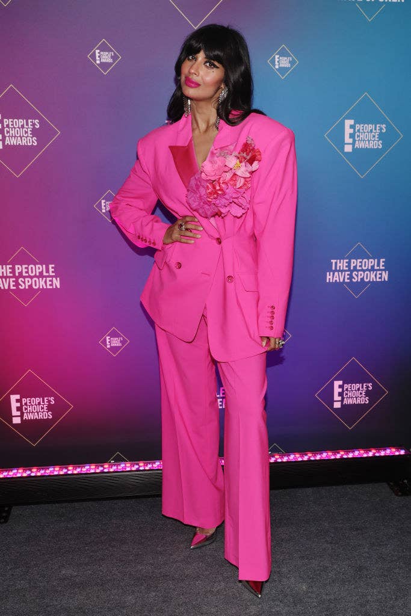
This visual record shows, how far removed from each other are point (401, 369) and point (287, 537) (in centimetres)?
101

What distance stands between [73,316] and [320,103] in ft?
4.78

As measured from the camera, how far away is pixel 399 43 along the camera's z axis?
8.46 feet

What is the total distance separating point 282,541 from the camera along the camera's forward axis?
244 cm

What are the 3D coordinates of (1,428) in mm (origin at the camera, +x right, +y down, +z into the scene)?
(-963, 567, 2805)

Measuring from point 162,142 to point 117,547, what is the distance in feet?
5.30

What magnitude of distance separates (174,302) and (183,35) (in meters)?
1.16

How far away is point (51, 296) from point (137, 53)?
112 cm

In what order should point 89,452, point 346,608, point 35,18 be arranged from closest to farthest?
1. point 346,608
2. point 35,18
3. point 89,452

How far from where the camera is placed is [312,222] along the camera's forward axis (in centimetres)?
271

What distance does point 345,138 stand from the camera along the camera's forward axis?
2635mm

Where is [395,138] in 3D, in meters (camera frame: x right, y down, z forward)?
(0.85, -0.76, 2.66)

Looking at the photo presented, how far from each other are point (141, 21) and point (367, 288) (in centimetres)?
155

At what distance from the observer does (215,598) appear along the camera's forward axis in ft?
6.93

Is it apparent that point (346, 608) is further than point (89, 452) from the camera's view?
No

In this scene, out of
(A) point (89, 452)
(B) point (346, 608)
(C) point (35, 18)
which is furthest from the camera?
(A) point (89, 452)

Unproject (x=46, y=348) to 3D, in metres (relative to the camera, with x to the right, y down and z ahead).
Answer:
(-0.74, 0.19, 2.75)

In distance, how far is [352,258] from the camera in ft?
9.09

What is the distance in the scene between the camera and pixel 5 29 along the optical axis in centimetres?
243

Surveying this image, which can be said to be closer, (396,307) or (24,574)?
(24,574)

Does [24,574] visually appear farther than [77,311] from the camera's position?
No

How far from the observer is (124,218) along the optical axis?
238 centimetres

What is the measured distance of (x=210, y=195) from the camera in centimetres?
196
